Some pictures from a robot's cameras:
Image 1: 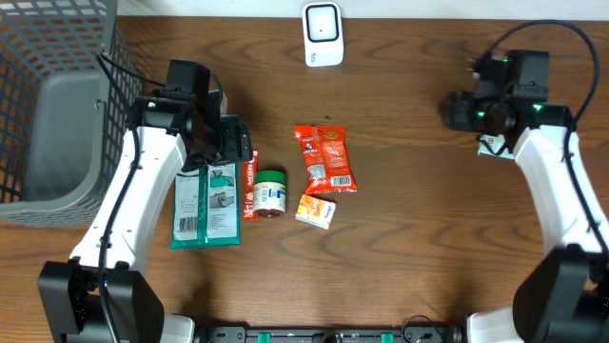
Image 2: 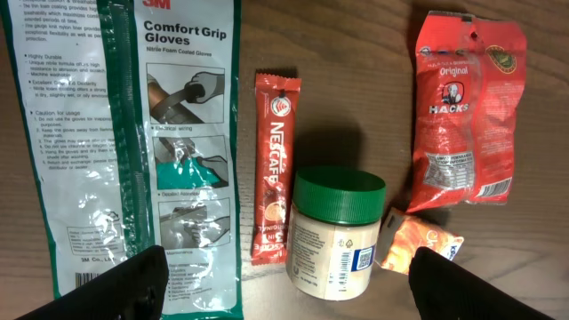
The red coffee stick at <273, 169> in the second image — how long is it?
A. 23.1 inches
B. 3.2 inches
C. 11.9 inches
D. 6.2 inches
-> D. 6.2 inches
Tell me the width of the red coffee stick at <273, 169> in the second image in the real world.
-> 1.1 inches.
